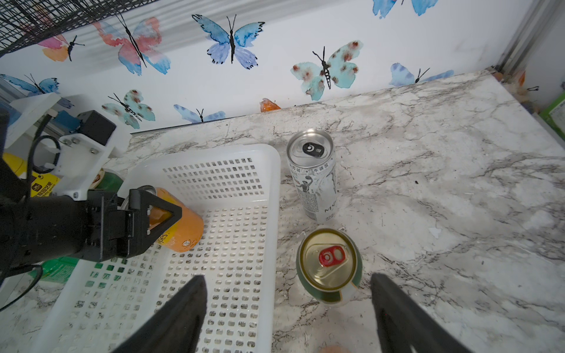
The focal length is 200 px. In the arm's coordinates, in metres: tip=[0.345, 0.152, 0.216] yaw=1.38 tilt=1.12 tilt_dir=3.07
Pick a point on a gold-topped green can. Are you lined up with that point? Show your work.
Gold-topped green can: pixel (328, 266)
Spot straight below the gripper: (319, 317)
Error right in the image ≈ 0.020 m
Error up in the image ≈ 0.030 m
Image right, in the arm's axes = (cos(yaw), sin(yaw)) = (cos(1.38), sin(1.38)) = (0.190, 0.982)
Image up, in the arm's axes = (-sin(yaw), cos(yaw)) = (-0.982, 0.190)
Move = error right · image right + error up · image up = 0.020 · (0.190, 0.982) + 0.030 · (-0.982, 0.190) = (-0.026, 0.025) m
New position = tip + move = (0.345, 0.152) + (-0.026, 0.025) = (0.319, 0.177) m
Distance to move = √((-0.026)² + 0.025²) = 0.036 m
Lined up (within 0.02 m)? 0.036 ≥ 0.02, so no
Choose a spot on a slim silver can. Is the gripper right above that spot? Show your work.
Slim silver can: pixel (314, 189)
Spot straight below the gripper: (319, 317)
Error right in the image ≈ 0.014 m, after correcting for the viewing angle (in raw pixels, the point is left of the landing spot)
Error up in the image ≈ 0.113 m
Image right, in the arm's axes = (cos(yaw), sin(yaw)) = (cos(1.38), sin(1.38)) = (0.190, 0.982)
Image up, in the arm's axes = (-sin(yaw), cos(yaw)) = (-0.982, 0.190)
Move = error right · image right + error up · image up = 0.014 · (0.190, 0.982) + 0.113 · (-0.982, 0.190) = (-0.108, 0.035) m
New position = tip + move = (0.345, 0.152) + (-0.108, 0.035) = (0.237, 0.187) m
Distance to move = √((-0.108)² + 0.035²) = 0.114 m
Lined up (within 0.02 m)? 0.114 ≥ 0.02, so no
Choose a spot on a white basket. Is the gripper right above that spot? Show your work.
White basket: pixel (272, 195)
Spot straight below the gripper: (319, 317)
Error right in the image ≈ -0.039 m
Error up in the image ≈ 0.111 m
Image right, in the arm's axes = (cos(yaw), sin(yaw)) = (cos(1.38), sin(1.38)) = (0.190, 0.982)
Image up, in the arm's axes = (-sin(yaw), cos(yaw)) = (-0.982, 0.190)
Move = error right · image right + error up · image up = -0.039 · (0.190, 0.982) + 0.111 · (-0.982, 0.190) = (-0.116, -0.017) m
New position = tip + move = (0.345, 0.152) + (-0.116, -0.017) = (0.229, 0.135) m
Distance to move = √((-0.116)² + (-0.017)²) = 0.117 m
Lined up (within 0.02 m)? 0.117 ≥ 0.02, so no
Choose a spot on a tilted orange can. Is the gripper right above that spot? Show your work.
Tilted orange can: pixel (183, 232)
Spot straight below the gripper: (319, 317)
Error right in the image ≈ -0.190 m
Error up in the image ≈ 0.096 m
Image right, in the arm's axes = (cos(yaw), sin(yaw)) = (cos(1.38), sin(1.38)) = (0.190, 0.982)
Image up, in the arm's axes = (-sin(yaw), cos(yaw)) = (-0.982, 0.190)
Move = error right · image right + error up · image up = -0.190 · (0.190, 0.982) + 0.096 · (-0.982, 0.190) = (-0.130, -0.168) m
New position = tip + move = (0.345, 0.152) + (-0.130, -0.168) = (0.215, -0.016) m
Distance to move = √((-0.130)² + (-0.168)²) = 0.212 m
Lined up (within 0.02 m)? 0.212 ≥ 0.02, so no
